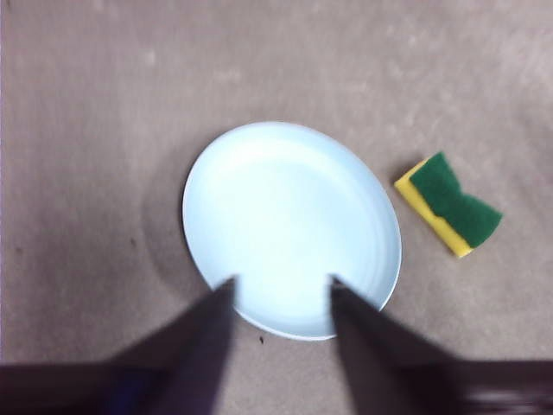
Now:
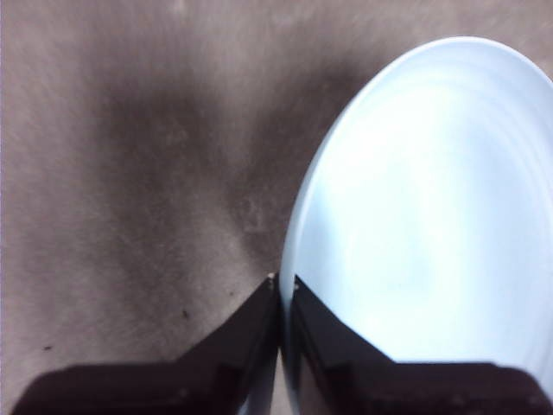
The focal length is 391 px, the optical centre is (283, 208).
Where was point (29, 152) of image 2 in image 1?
[28, 121]
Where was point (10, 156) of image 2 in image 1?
[13, 121]
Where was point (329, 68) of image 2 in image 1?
[252, 105]
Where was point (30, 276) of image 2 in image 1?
[13, 201]
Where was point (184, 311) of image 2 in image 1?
[133, 241]
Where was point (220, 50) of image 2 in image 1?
[177, 83]
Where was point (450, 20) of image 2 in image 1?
[332, 92]
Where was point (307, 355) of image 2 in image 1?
on the gripper
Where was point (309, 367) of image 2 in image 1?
on the gripper
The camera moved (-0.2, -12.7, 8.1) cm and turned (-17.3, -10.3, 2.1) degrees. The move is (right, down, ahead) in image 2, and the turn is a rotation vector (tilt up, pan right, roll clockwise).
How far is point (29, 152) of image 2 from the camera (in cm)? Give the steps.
Match in image 1: (28, 121)
Lens distortion: small
With the camera's turn undone = (28, 121) rotated by (17.3, 10.3, -2.1) degrees = (92, 9)
Parallax in y = 9 - 152 = -143 px
Pixels from centre = 9 - 208 = -199 px
Depth = (focal length * move down - pixels from centre * move ahead) / parallax = (391 * (-12.7) - (-199) * 8.1) / (-143) = (-4965.7 - (-1611.9)) / (-143) = -3353.8 / (-143) = 23.5 cm
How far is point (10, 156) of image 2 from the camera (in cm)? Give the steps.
Match in image 1: (13, 121)
Lens distortion: small
With the camera's turn undone = (13, 121) rotated by (17.3, 10.3, -2.1) degrees = (79, 10)
Parallax in y = 10 - 156 = -146 px
Pixels from centre = 10 - 208 = -198 px
Depth = (focal length * move down - pixels from centre * move ahead) / parallax = (391 * (-12.7) - (-198) * 8.1) / (-146) = (-4965.7 - (-1603.8)) / (-146) = -3361.9 / (-146) = 23.0 cm
